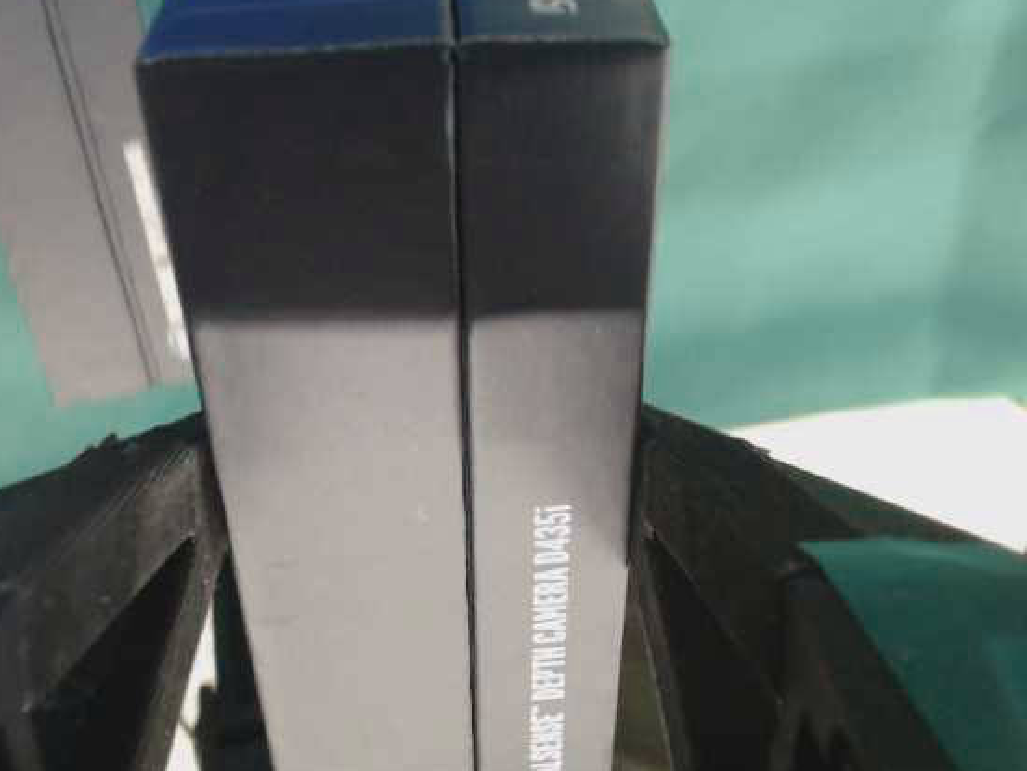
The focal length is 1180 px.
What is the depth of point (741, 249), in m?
0.510
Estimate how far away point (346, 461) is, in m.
0.148
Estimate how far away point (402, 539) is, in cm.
15.6
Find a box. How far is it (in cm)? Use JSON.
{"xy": [415, 409], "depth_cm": 14.4}
